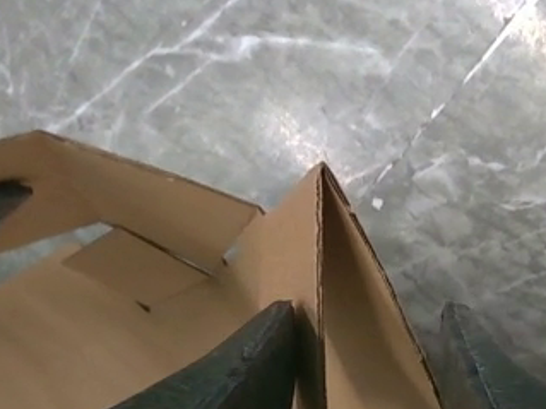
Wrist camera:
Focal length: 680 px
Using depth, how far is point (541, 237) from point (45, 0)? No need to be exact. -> 359 mm
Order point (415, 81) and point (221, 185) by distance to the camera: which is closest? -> point (415, 81)
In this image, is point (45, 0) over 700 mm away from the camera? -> no
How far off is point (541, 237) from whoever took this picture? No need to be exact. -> 304 mm
